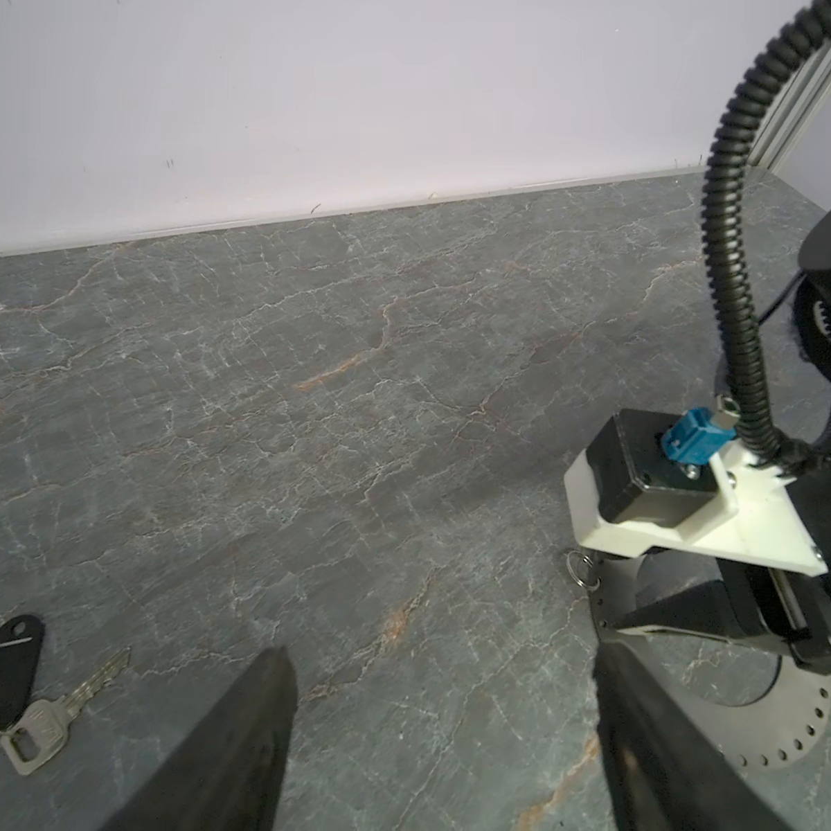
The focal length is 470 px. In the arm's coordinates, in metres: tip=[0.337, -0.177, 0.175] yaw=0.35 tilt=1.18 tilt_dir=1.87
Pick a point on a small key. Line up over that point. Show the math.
Small key: at (36, 737)
Going straight down, the gripper lands at: (387, 768)
Error right in the image ~ -0.155 m
Error up in the image ~ 0.010 m
Image right, in the arm's axes = (cos(yaw), sin(yaw)) = (cos(0.35), sin(0.35)) = (0.939, 0.343)
Image up, in the arm's axes = (-sin(yaw), cos(yaw)) = (-0.343, 0.939)
Move = error right * image right + error up * image up = -0.155 * (0.939, 0.343) + 0.010 * (-0.343, 0.939) = (-0.149, -0.044) m
Target = tip + move = (0.337, -0.177) + (-0.149, -0.044) = (0.188, -0.221) m
Distance to move = sqrt((-0.149)**2 + (-0.044)**2) = 0.155 m
Lined up before the move (within 0.02 m)? 0.155 >= 0.02, so no
